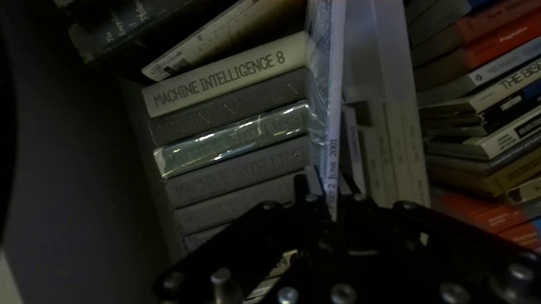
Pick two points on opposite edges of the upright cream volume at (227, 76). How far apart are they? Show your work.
Physical size ≈ 4.1 cm
Edges: (221, 59), (232, 90)
Size in the image = √((232 - 221)² + (90 - 59)²) = 33 px
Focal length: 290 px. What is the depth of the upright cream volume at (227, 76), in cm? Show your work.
Distance from the camera = focal length · physical size / size in the image = 290 · 4.1 / 33 = 36.0 cm
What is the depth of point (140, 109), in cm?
53.2
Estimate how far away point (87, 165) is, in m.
0.39
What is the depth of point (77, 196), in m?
0.36
